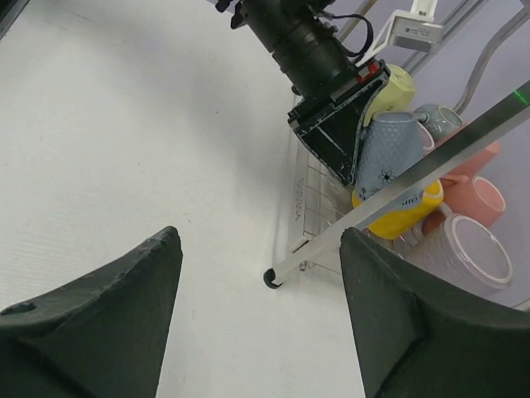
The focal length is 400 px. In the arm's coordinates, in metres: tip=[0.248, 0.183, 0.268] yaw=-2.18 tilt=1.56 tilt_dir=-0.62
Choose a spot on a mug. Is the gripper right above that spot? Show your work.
Mug: pixel (461, 252)
Going straight down, the gripper lands at: (114, 380)
Error right in the image ~ 0.318 m
Error up in the image ~ 0.139 m
Image right, in the arm's axes = (cos(yaw), sin(yaw)) = (cos(-2.18), sin(-2.18)) = (-0.572, -0.820)
Image up, in the arm's axes = (-sin(yaw), cos(yaw)) = (0.820, -0.572)
Move = error right * image right + error up * image up = 0.318 * (-0.572, -0.820) + 0.139 * (0.820, -0.572) = (-0.068, -0.340) m
Target = tip + move = (0.248, 0.183) + (-0.068, -0.340) = (0.180, -0.157) m
Distance to move = sqrt((-0.068)**2 + (-0.340)**2) = 0.347 m
Lined up (within 0.02 m)? 0.347 >= 0.02, so no
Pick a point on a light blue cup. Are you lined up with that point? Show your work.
Light blue cup: pixel (391, 151)
Going straight down, the gripper lands at: (114, 380)
Error right in the image ~ 0.177 m
Error up in the image ~ 0.186 m
Image right, in the arm's axes = (cos(yaw), sin(yaw)) = (cos(-2.18), sin(-2.18)) = (-0.572, -0.820)
Image up, in the arm's axes = (-sin(yaw), cos(yaw)) = (0.820, -0.572)
Move = error right * image right + error up * image up = 0.177 * (-0.572, -0.820) + 0.186 * (0.820, -0.572) = (0.051, -0.252) m
Target = tip + move = (0.248, 0.183) + (0.051, -0.252) = (0.299, -0.069) m
Distance to move = sqrt(0.051**2 + (-0.252)**2) = 0.257 m
Lined up (within 0.02 m)? 0.257 >= 0.02, so no
